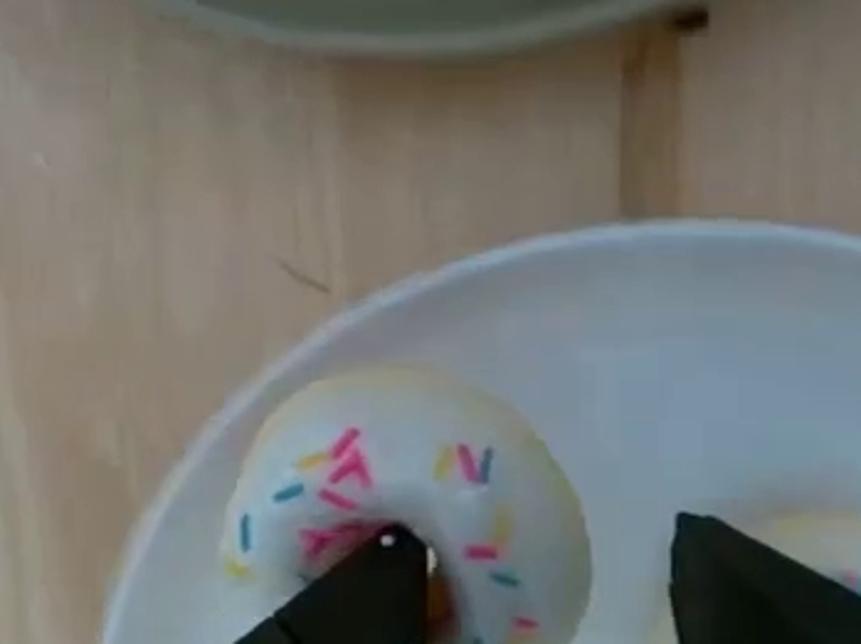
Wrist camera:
(1) Which side of centre, left or right, is the only one the part of the white plate near x=753, y=368 is present in?
Solution: Right
(2) If the camera turned toward the white plate near x=753, y=368 and badly overshot, from which edge of the view would the white plate near x=753, y=368 leave, left or right?
Solution: Left
